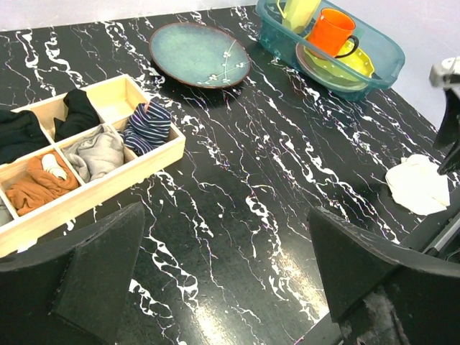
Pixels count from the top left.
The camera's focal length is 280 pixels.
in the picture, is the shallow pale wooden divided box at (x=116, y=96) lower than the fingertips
No.
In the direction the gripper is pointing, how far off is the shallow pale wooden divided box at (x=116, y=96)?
Measured along the approach axis, the fingertips are short of the shallow pale wooden divided box at (x=116, y=96) by 32.4 cm.
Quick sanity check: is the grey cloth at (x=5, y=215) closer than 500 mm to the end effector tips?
Yes.
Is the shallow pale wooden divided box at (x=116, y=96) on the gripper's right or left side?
To bring the tool in line with the shallow pale wooden divided box at (x=116, y=96), nudge it left.
